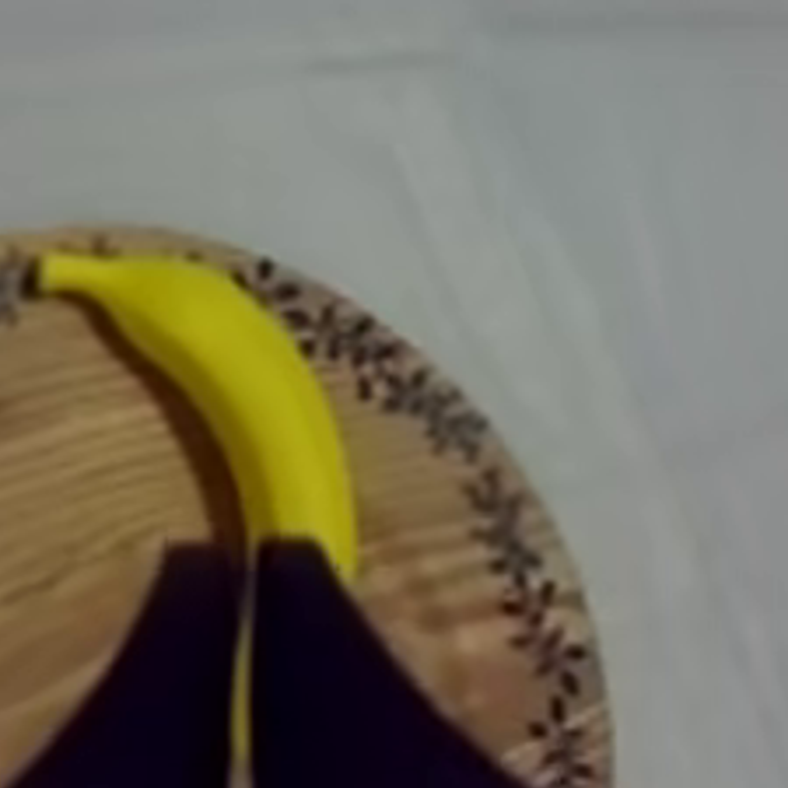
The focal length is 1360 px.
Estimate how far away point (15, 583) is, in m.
0.389
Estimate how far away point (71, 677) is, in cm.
38.8
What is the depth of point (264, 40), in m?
0.492
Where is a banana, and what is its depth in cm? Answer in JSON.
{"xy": [180, 306], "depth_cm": 39.7}
